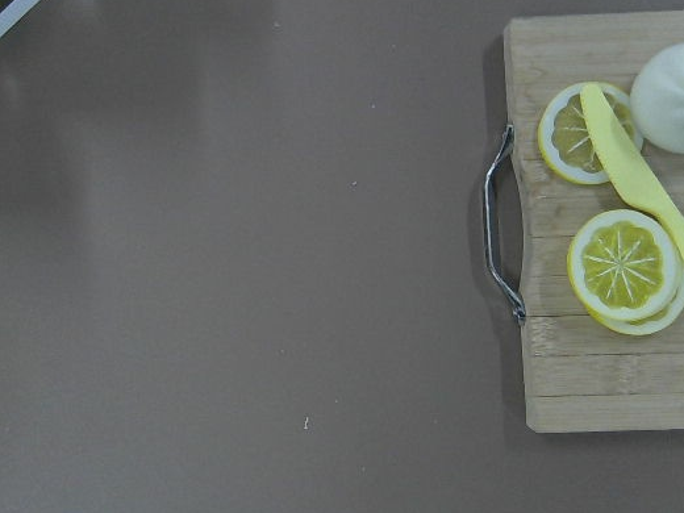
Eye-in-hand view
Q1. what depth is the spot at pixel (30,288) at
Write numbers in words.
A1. thirty-six centimetres

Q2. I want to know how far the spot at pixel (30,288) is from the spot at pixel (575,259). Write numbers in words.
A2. thirty-one centimetres

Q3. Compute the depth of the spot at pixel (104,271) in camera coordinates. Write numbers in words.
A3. thirty-six centimetres

